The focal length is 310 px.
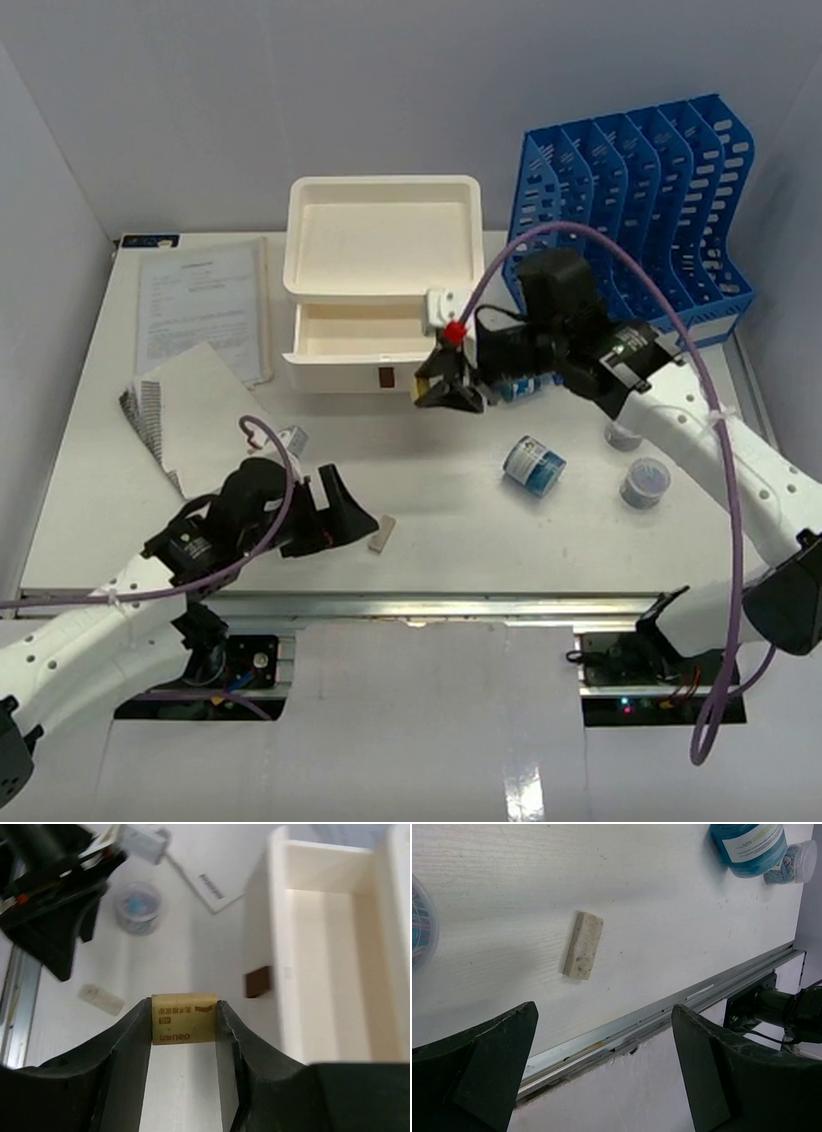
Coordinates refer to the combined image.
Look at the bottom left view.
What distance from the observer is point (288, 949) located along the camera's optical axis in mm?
234

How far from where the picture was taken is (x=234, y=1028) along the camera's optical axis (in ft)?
0.348

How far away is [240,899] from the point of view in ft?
1.648

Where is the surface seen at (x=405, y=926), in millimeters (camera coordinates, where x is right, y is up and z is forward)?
(156, 40, 238)

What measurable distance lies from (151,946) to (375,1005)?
11.66 inches

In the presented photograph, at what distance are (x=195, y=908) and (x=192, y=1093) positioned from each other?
273 mm

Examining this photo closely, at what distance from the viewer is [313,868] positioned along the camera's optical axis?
0.954ft

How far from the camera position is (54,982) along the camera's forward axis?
408 millimetres

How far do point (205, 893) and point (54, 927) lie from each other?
0.268m

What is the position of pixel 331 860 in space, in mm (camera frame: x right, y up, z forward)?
(116, 108, 281)

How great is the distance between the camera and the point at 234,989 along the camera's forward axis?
0.459 meters

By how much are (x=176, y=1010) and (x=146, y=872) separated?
0.390 m

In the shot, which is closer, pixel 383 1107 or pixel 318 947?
pixel 383 1107

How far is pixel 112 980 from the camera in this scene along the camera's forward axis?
0.425 m

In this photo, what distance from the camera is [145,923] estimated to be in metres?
0.420

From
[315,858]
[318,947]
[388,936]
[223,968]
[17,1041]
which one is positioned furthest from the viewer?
[223,968]

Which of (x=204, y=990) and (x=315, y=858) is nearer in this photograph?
(x=315, y=858)
